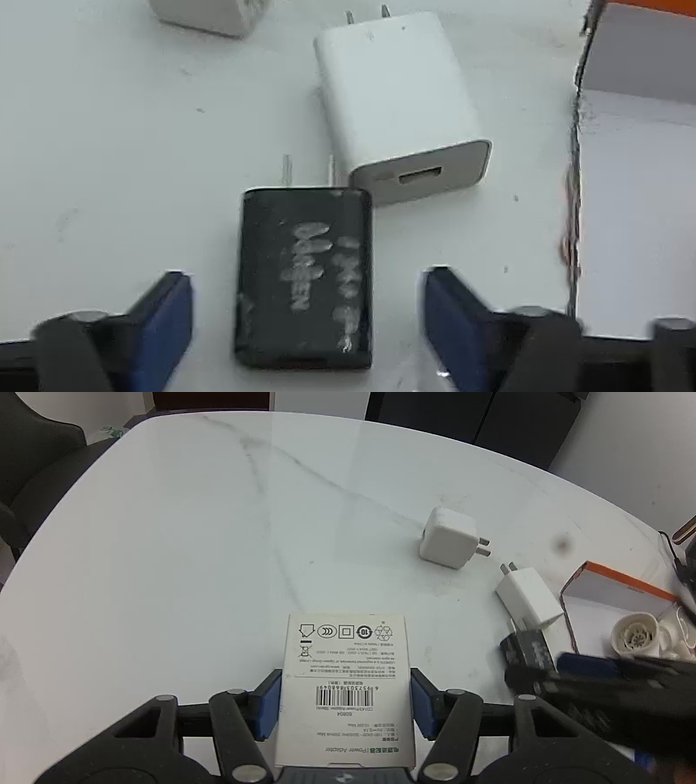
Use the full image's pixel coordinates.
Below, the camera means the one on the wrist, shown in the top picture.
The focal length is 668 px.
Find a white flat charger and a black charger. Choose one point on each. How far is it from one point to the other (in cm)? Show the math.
White flat charger: pixel (400, 94), depth ≈ 18.7 cm
Black charger: pixel (306, 286), depth ≈ 16.1 cm
Offset in the image plane ≈ 5.5 cm
Depth offset = 18.7 − 16.1 = 2.6 cm
Distance = √(offset in the image plane² + depth offset²) = √(5.5² + 2.6²) = 6.1 cm
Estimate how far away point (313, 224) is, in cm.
17.0
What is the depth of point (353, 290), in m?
0.161
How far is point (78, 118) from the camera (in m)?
0.226
